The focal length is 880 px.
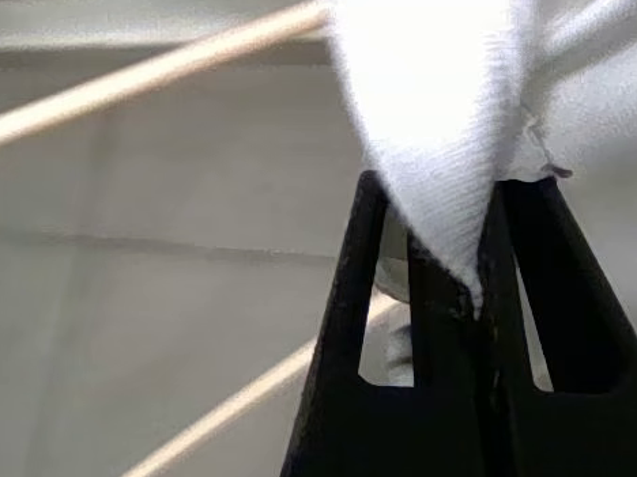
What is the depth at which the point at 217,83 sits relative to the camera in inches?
46.51

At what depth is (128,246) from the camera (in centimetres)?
118.6

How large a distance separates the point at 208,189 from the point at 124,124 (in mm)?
187

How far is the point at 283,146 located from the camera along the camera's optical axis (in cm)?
110.5

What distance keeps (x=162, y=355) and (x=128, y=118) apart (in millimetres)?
341

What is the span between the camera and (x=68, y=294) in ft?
3.985

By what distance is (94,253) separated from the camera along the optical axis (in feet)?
3.972

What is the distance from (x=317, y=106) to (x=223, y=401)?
373 millimetres

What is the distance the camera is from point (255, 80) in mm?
1150

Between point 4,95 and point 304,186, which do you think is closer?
point 304,186

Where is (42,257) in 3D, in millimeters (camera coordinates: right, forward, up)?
(-379, 1249, -23)

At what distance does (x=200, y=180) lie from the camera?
115.5 centimetres

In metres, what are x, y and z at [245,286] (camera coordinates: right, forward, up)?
(-0.087, 1.089, -0.056)

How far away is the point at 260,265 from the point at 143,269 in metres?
0.175

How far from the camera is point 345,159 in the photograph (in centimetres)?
107.3

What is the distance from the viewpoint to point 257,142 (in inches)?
44.32

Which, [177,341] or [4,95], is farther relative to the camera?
[4,95]

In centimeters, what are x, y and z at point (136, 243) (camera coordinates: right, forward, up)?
(-23.7, 118.0, -0.5)

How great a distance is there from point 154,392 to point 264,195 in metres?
0.277

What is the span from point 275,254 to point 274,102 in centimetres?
20.0
